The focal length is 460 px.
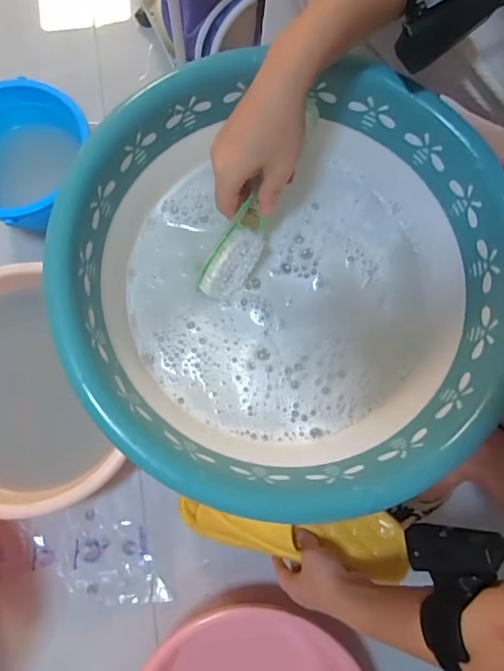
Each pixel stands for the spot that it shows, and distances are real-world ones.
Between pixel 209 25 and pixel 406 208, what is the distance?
42.2 cm

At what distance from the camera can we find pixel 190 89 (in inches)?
14.86

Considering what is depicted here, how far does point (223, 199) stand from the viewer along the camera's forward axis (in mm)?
378

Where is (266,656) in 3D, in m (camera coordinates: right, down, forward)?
(0.017, 0.458, 0.696)

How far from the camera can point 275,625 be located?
713 mm

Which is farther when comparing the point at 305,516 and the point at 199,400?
the point at 199,400

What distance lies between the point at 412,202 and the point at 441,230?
0.128ft

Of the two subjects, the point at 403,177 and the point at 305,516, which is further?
the point at 403,177

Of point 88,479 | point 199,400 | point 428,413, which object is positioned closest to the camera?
point 428,413

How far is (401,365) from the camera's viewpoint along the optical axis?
43.1cm

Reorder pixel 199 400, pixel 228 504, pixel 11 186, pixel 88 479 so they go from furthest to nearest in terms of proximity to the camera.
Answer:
pixel 11 186 > pixel 88 479 > pixel 199 400 > pixel 228 504

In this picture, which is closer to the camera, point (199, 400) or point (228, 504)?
point (228, 504)

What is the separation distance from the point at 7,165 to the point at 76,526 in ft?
1.830

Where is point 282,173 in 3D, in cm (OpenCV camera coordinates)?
(2.4, -13.3, 36.8)

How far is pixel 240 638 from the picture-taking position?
0.696 m

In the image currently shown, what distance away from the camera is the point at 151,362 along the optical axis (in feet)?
1.383

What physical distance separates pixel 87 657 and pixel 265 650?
42.5 centimetres

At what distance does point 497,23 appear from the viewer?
0.382m

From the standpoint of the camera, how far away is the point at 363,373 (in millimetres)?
432

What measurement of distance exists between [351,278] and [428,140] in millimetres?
135

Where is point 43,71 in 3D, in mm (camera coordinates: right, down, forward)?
(-600, -761, 1241)

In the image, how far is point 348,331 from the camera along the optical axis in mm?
439

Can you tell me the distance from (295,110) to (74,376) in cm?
25.2
